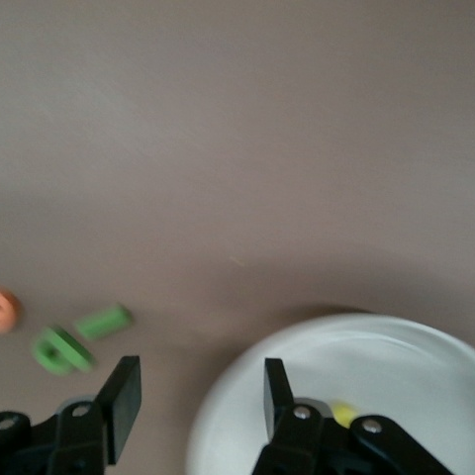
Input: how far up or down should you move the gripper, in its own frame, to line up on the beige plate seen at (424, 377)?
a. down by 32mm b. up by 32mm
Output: a.
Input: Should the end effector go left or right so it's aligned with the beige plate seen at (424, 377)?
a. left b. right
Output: b.
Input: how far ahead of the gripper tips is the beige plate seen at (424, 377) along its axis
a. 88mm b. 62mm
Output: b.
